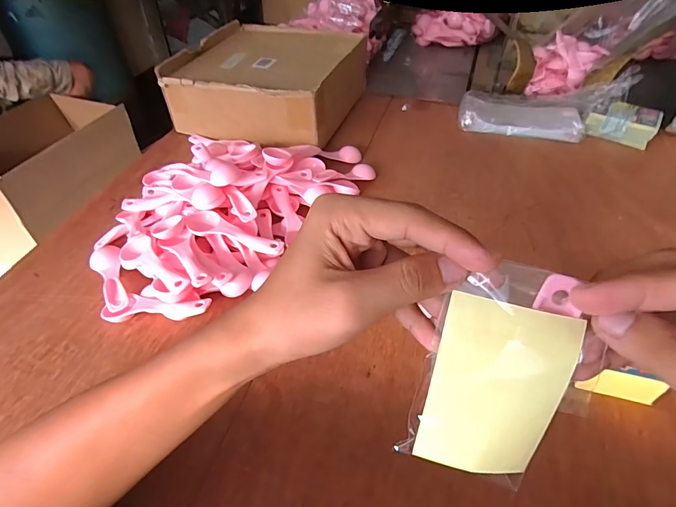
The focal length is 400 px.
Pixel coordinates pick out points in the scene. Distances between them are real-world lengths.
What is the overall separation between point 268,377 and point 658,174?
61.6cm

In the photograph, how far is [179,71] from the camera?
643mm

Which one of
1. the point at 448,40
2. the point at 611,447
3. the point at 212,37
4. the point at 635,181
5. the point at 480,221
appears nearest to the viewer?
the point at 611,447

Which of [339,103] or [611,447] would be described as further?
[339,103]

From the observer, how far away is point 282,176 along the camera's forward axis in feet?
1.606

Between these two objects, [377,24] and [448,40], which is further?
[448,40]

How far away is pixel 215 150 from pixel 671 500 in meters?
0.609

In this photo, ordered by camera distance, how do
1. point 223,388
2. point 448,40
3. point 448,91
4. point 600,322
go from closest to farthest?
point 600,322
point 223,388
point 448,91
point 448,40

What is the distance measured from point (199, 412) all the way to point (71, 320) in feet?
0.888

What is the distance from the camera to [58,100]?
2.033m

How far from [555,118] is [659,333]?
0.601 m

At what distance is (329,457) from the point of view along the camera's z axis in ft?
1.022

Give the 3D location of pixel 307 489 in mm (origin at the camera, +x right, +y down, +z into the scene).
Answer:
(-23, 177, 296)

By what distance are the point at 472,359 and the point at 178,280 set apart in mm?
286

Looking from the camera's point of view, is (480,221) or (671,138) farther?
(671,138)

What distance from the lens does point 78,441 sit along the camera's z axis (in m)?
0.208

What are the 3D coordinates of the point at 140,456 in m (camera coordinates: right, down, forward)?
(-0.111, 0.114, 0.222)

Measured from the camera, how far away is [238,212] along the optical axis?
0.454 m

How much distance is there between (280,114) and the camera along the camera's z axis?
1.885 ft

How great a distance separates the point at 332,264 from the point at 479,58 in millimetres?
996

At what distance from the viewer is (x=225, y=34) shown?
76.2cm

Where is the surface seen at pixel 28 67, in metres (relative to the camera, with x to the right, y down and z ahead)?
(-1.662, -1.000, 2.125)

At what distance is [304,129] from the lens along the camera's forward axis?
1.905 ft
